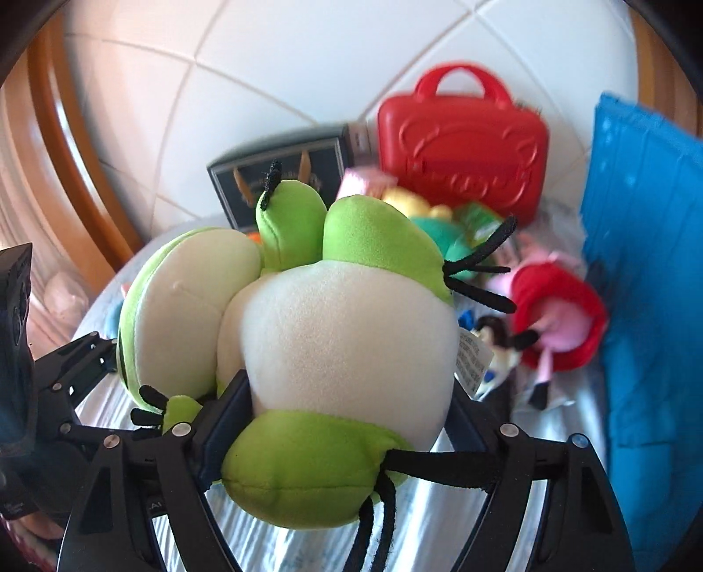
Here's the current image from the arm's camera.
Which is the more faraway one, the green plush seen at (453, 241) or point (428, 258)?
the green plush seen at (453, 241)
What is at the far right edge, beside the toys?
A blue plastic container
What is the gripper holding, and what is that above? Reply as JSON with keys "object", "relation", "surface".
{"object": "green and white plush toy", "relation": "above", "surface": "table with a shiny silvery cover"}
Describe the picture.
A black gripper holds up a plush toy over a table with a shiny cover, with other soft toys, a red case and a blue plastic container around it, in front of a tiled wall.
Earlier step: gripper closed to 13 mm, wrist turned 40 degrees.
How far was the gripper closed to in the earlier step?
13 mm
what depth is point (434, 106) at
approximately 0.309m
